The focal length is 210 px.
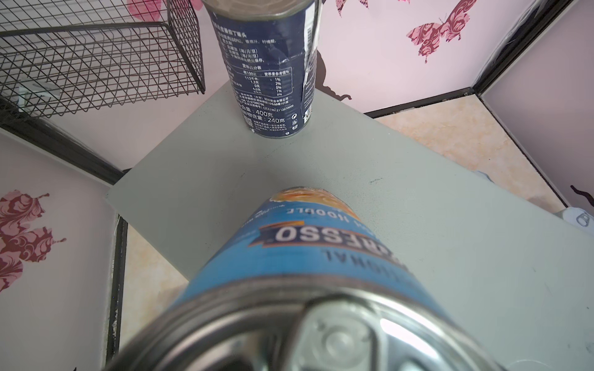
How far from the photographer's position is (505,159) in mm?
600

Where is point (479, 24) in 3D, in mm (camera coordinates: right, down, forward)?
(475, -378, 550)

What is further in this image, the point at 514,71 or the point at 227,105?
the point at 514,71

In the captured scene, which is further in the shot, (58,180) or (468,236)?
(58,180)

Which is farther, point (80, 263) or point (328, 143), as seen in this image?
point (80, 263)

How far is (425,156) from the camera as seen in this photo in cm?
19.9

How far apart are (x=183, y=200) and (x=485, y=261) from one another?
25.0 cm

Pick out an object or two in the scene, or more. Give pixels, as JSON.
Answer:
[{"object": "blue-labelled can", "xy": [308, 250]}]

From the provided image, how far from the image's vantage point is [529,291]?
0.153 metres

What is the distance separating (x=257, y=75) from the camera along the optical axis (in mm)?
142

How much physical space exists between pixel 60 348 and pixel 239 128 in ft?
1.791

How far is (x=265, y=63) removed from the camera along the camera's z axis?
134mm

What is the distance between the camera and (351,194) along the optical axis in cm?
18.4

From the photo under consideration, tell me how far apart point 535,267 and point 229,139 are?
0.902ft

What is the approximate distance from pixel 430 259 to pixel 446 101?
2.337 ft

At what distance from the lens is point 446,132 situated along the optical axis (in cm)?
63.8

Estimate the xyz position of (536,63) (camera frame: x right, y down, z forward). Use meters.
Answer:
(0.673, -0.298, 0.588)

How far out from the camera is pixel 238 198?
0.593ft
